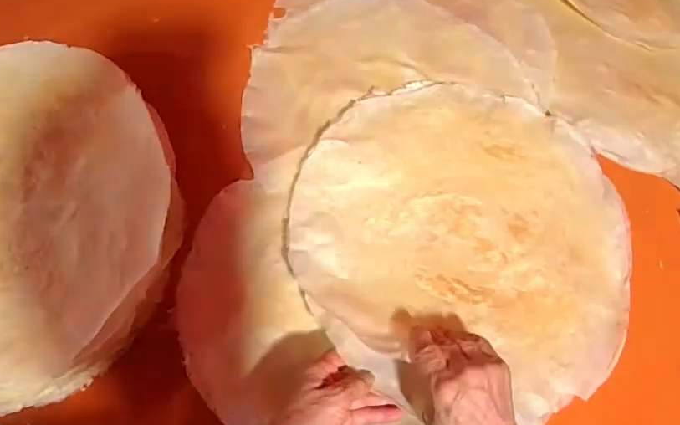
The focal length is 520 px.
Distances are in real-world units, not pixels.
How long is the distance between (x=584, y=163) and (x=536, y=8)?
25.3cm

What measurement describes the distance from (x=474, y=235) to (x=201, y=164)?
0.29 metres

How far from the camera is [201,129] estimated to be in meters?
0.54

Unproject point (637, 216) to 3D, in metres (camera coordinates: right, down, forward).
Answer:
(0.371, 0.000, 0.563)

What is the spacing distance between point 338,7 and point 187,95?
0.22m

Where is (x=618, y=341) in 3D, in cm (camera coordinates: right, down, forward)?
(30.8, 13.6, 49.2)

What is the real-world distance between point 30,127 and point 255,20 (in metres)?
0.30

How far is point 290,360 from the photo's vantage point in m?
0.45

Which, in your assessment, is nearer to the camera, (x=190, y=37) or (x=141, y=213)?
(x=141, y=213)

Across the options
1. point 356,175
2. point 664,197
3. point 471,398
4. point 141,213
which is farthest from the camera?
point 664,197

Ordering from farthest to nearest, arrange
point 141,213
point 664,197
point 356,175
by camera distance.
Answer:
1. point 664,197
2. point 356,175
3. point 141,213

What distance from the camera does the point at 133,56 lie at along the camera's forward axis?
0.57m

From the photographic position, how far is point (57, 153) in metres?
0.46

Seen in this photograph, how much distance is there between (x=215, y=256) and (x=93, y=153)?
16.1cm

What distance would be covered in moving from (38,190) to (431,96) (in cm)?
43.8

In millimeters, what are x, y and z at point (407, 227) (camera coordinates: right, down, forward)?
(67, 15, 513)

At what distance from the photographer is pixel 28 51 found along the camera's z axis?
0.49m

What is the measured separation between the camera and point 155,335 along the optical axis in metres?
0.44

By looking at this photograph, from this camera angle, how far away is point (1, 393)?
35.6cm

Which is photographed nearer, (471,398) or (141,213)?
(471,398)

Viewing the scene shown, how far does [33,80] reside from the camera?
19.04 inches

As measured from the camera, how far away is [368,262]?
48.8 cm
